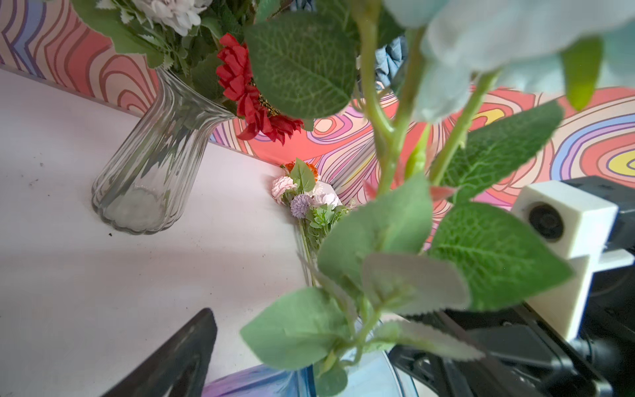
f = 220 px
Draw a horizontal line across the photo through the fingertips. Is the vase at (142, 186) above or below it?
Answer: above
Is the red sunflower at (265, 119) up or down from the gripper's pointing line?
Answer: up
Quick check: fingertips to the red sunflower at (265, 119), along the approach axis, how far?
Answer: roughly 118 millimetres
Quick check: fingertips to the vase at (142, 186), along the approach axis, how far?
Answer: roughly 179 millimetres
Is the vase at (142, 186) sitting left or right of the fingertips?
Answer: left
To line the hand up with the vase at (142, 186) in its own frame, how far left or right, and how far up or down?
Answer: left 211 millimetres and down 23 millimetres
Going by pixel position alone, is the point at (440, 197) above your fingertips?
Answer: yes
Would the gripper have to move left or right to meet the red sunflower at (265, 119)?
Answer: left
